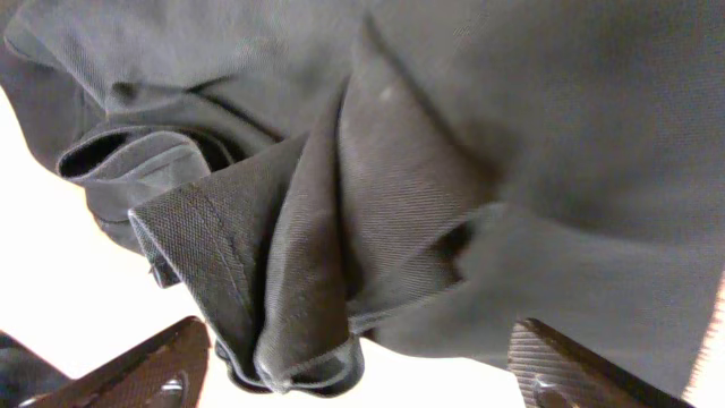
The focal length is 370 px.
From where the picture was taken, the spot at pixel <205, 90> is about 19 centimeters away.
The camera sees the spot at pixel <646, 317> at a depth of 14 centimeters.
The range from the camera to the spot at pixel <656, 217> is 13 centimeters.
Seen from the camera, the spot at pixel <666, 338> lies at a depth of 14 centimeters.
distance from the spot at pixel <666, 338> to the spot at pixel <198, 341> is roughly 17 centimeters
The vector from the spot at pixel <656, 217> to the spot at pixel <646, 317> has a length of 4 centimeters.
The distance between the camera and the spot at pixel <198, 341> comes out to 9 centimeters.
